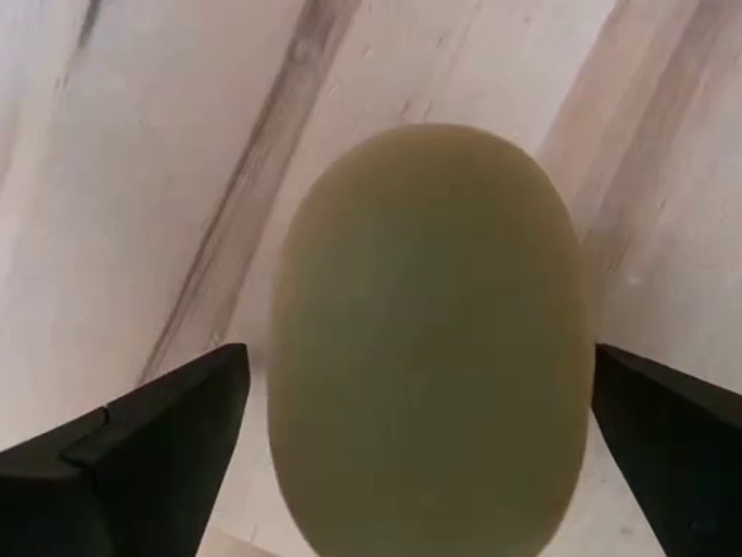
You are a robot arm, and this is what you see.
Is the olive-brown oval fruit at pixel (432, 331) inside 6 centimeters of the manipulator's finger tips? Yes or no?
Yes
